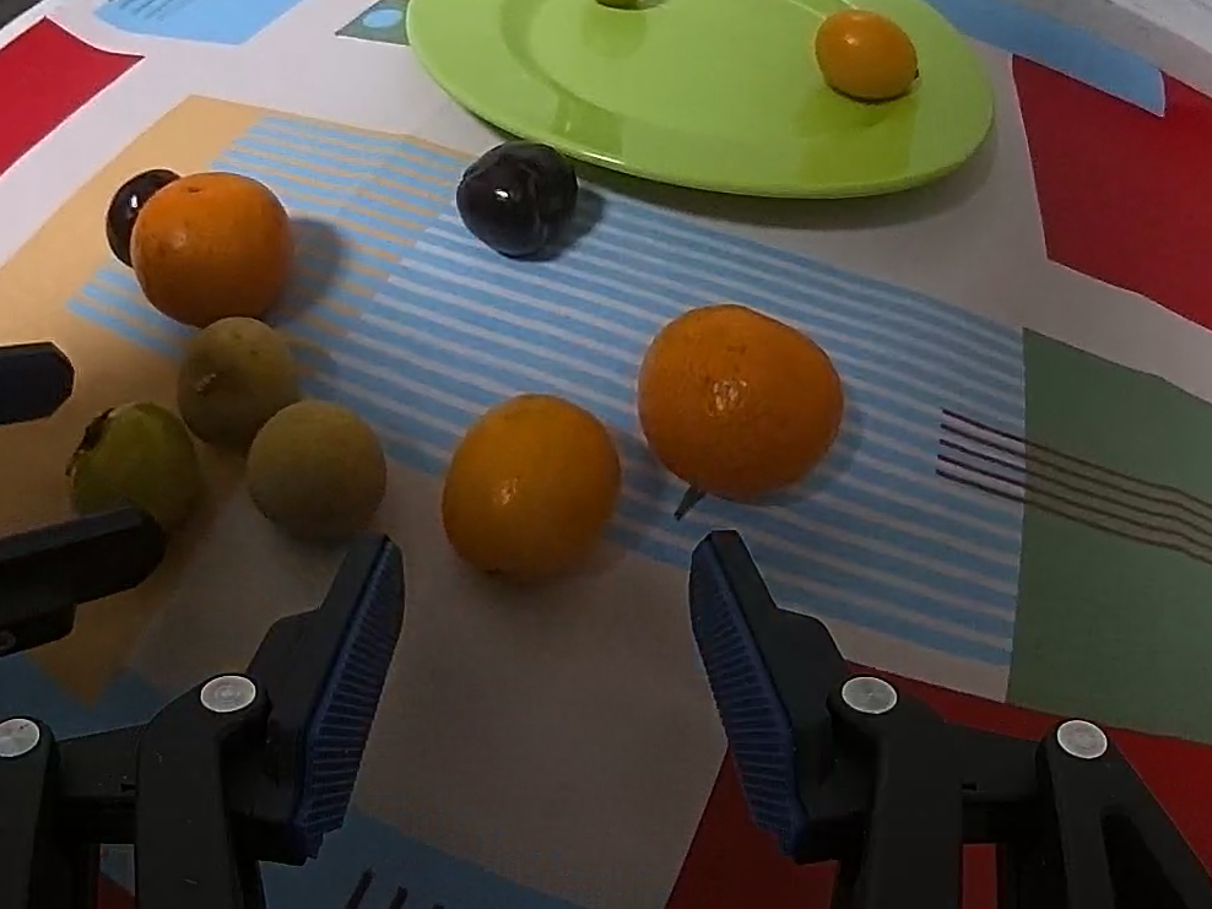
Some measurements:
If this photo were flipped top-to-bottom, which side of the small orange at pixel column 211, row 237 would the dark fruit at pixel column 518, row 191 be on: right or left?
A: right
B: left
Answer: A
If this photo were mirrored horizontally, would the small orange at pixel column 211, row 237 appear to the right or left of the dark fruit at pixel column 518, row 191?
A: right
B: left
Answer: A
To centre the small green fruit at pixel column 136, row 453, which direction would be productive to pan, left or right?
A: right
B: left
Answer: B
